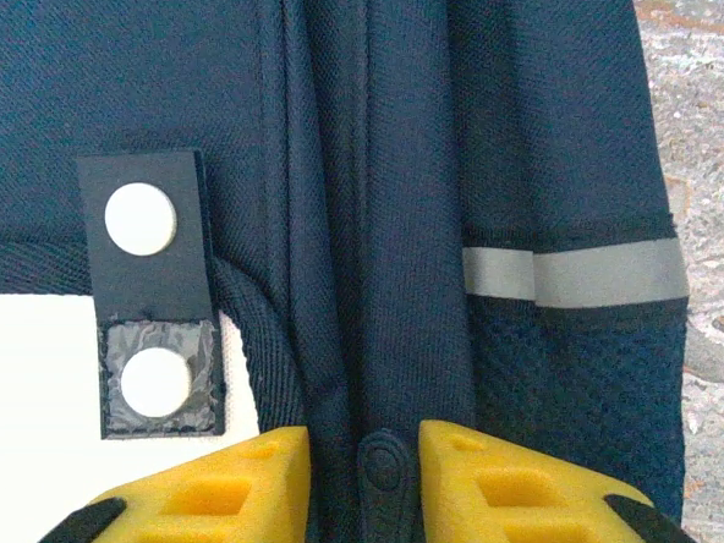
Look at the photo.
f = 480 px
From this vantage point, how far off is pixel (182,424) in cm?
10.5
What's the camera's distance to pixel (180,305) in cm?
10.3
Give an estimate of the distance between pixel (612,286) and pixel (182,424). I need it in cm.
9.4
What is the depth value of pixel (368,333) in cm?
9.9
